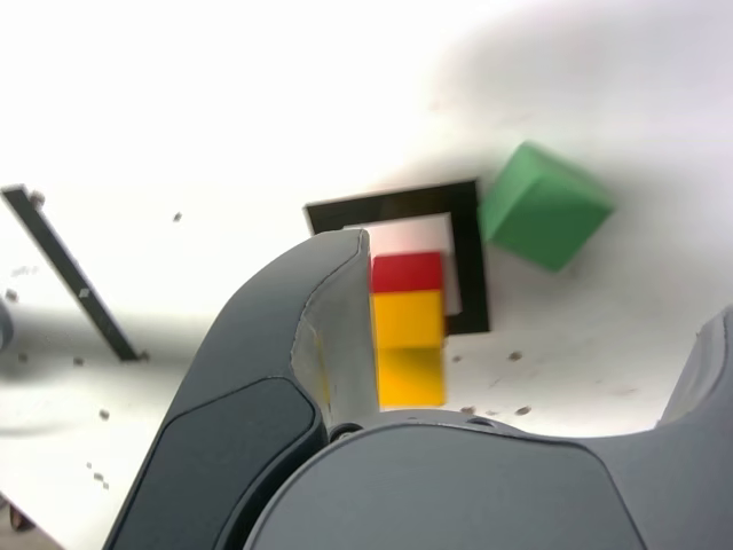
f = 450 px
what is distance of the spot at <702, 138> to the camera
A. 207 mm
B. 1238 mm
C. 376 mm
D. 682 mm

A.

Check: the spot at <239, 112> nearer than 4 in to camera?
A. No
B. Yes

A.

